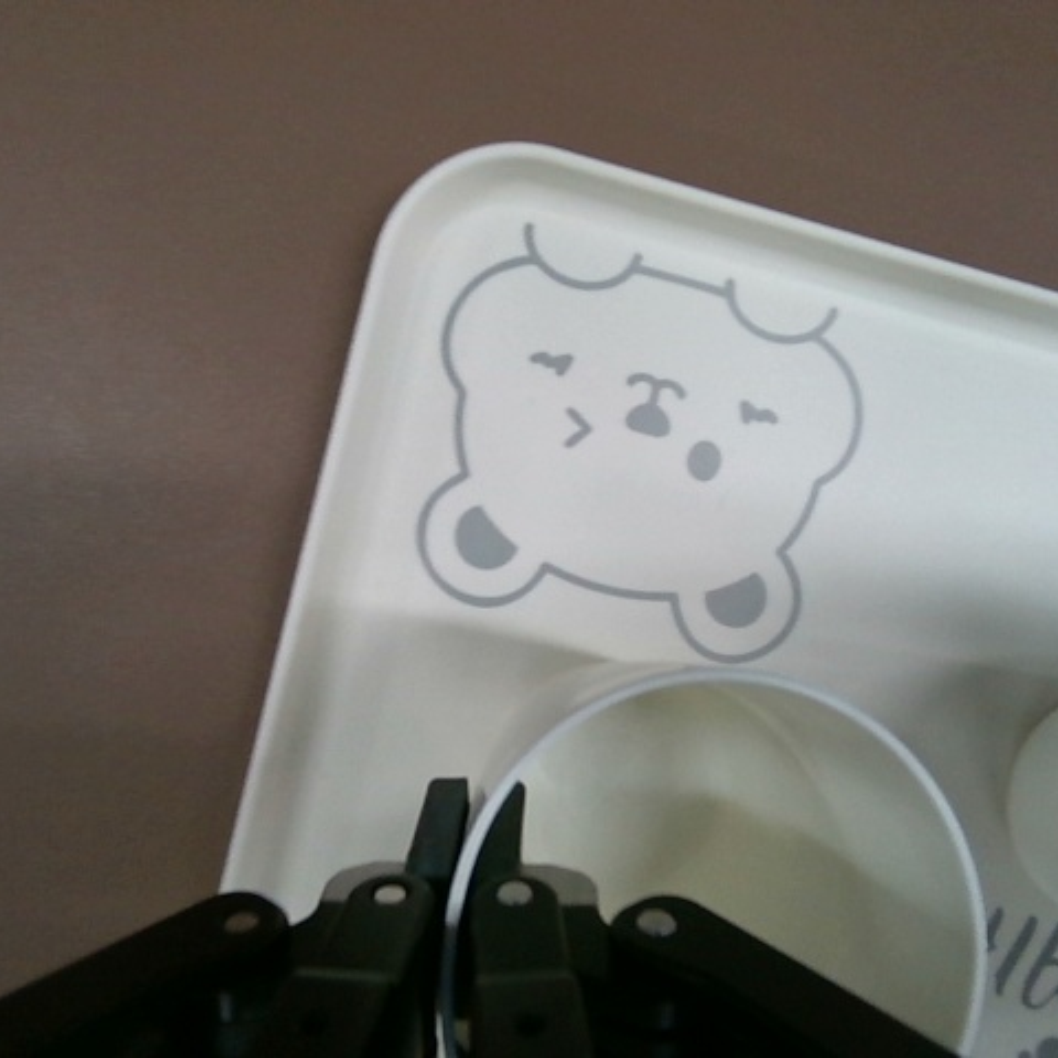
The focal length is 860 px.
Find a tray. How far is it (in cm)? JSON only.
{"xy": [660, 419], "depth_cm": 20.3}
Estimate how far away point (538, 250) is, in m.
0.200
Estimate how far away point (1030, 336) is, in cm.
20.9
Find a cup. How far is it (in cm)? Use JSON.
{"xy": [737, 792], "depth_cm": 19.4}
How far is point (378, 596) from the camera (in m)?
0.197
